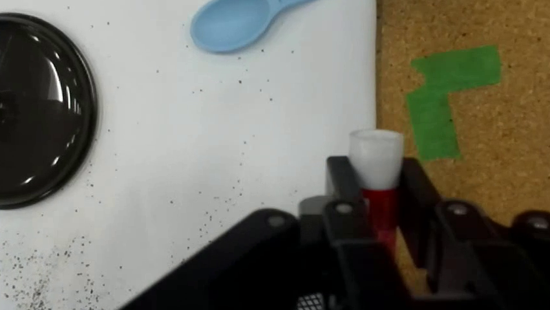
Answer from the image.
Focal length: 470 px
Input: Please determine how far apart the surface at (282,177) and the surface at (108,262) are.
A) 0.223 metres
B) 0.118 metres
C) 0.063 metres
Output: B
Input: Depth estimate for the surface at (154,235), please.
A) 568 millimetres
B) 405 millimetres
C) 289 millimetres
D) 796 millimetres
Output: C
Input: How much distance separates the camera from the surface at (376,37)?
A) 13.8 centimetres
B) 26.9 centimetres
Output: B
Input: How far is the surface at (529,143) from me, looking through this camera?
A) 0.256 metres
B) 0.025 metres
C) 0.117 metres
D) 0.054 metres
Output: A
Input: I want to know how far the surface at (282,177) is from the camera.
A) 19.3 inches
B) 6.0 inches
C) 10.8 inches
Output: C
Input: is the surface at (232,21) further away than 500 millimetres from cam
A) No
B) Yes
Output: A
